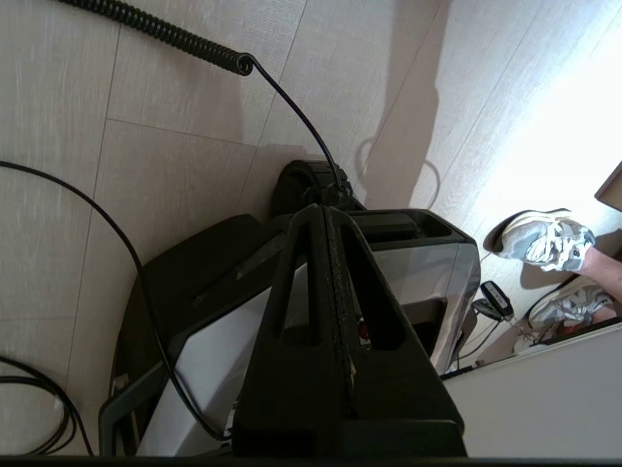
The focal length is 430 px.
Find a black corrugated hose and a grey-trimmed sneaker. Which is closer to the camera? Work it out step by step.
Black corrugated hose: pixel (237, 62), depth ≈ 42.5 cm
Grey-trimmed sneaker: pixel (545, 240), depth ≈ 94.6 cm
Comparison: 42.5 < 94.6
Closer to the camera: black corrugated hose
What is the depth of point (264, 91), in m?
0.564
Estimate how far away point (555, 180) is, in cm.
96.1
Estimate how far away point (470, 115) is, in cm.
74.3
